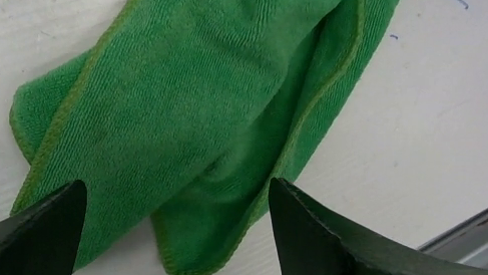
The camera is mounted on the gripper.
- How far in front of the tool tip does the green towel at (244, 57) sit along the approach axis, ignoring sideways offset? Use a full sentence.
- The axial distance from the jaws to the green towel at (244, 57) is 54 millimeters.
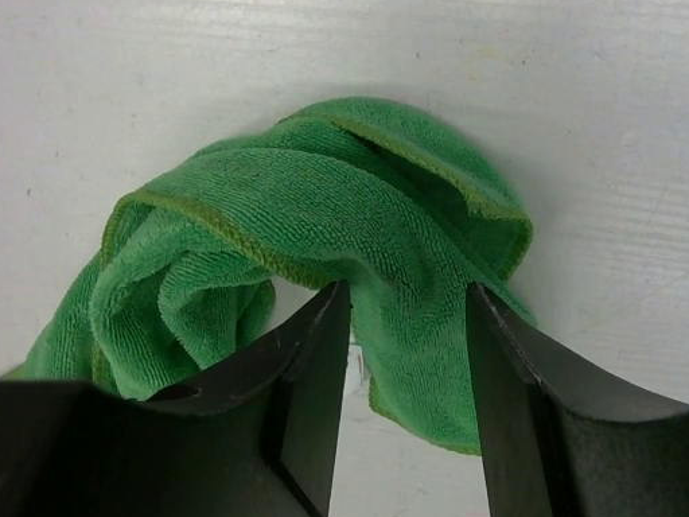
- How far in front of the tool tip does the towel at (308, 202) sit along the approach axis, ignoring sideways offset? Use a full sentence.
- The axial distance from the jaws to the towel at (308, 202) is 17 millimeters.
